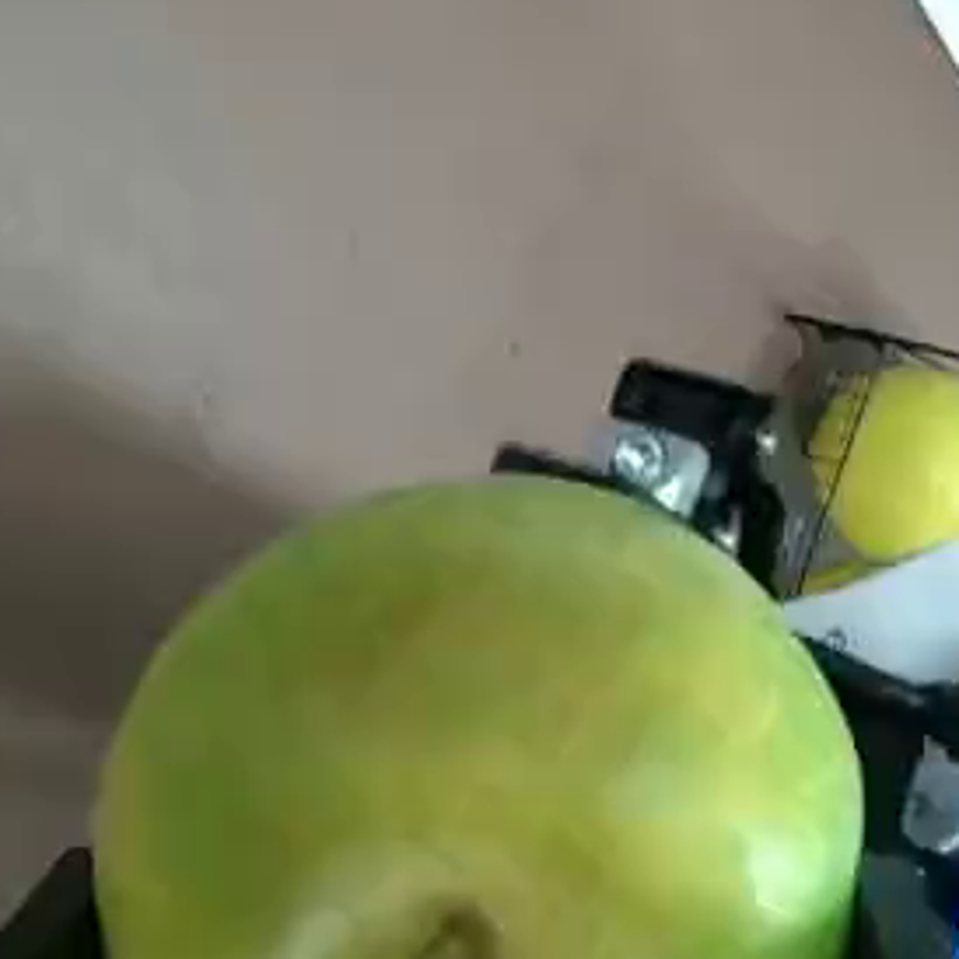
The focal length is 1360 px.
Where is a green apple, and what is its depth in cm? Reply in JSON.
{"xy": [481, 866], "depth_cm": 11.4}
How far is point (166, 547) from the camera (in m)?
0.503
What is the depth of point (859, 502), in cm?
74.2
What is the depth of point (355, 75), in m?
0.516
